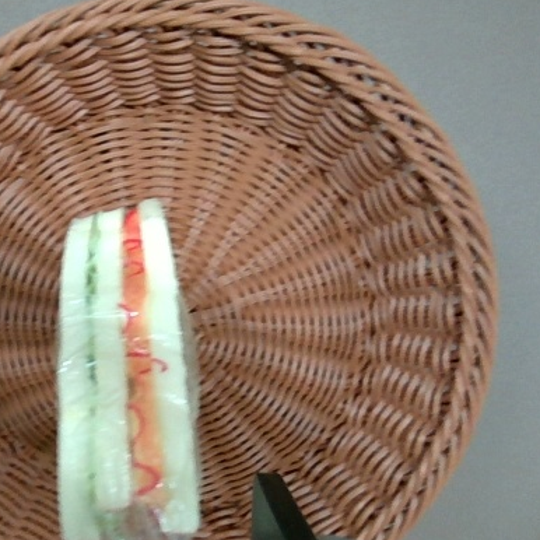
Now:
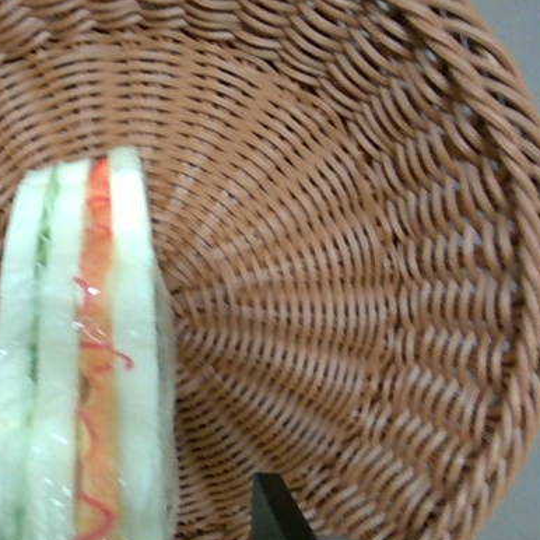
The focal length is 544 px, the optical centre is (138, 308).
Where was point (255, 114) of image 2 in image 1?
[251, 168]
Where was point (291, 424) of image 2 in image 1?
[289, 415]
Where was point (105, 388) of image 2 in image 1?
[148, 385]
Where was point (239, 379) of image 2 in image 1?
[246, 380]
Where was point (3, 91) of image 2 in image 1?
[51, 155]
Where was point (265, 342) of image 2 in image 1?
[265, 349]
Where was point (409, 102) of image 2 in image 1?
[369, 161]
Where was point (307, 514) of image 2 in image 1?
[304, 490]
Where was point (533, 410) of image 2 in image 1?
[475, 395]
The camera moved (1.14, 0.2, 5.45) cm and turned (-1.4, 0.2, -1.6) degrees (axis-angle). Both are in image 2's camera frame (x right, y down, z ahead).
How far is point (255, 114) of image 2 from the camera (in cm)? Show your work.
Same point in image 1: (251, 168)
Lens distortion: small
Corrected for the turn = (251, 168) rotated by (1.4, -0.2, 1.6) degrees = (254, 157)
Shift in y = 157 − 114 = 43 px
Pixels from centre = 157 − 308 = -151 px
Depth = (focal length × move down − pixels from centre × move ahead) ÷ shift = (544 × 0.2 − (-151) × 5.45) ÷ 43 = (108.8 − (-822.95)) ÷ 43 = 931.75 ÷ 43 = 21.7 cm
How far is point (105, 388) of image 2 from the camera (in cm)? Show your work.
Same point in image 1: (148, 385)
Lens distortion: small
Corrected for the turn = (148, 385) rotated by (1.4, -0.2, 1.6) degrees = (144, 372)
Shift in x = 144 − 105 = 39 px
Pixels from centre = 144 − 138 = 6 px
Depth = (focal length × move right − pixels from centre × move ahead) ÷ shift = (544 × 1.14 − 6 × 5.45) ÷ 39 = (620.16 − 32.7) ÷ 39 = 587.46 ÷ 39 = 15.1 cm
